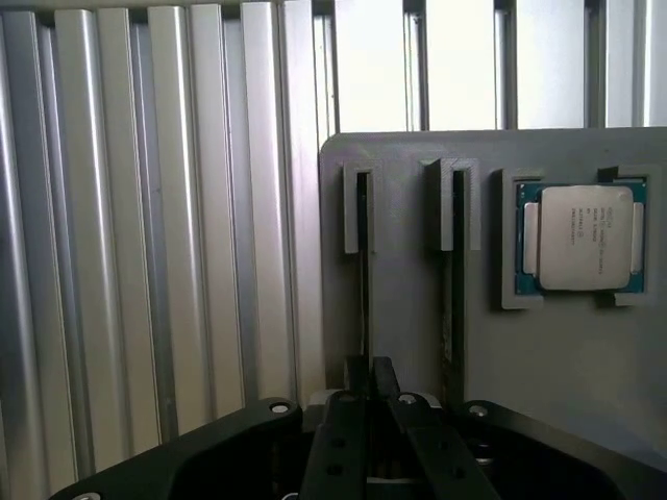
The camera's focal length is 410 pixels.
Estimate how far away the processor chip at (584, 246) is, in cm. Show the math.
Actual span ≈ 4.1 cm
Opposite edges: (583, 288), (587, 185)
Span in pixels = √((587 - 583)² + (288 - 185)²) = 103 px
Depth = focal length × actual span / span in pixels = 410 × 4.1 / 103 = 16.3 cm
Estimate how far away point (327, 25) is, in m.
0.180
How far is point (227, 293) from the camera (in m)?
0.186
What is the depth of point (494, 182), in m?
0.174
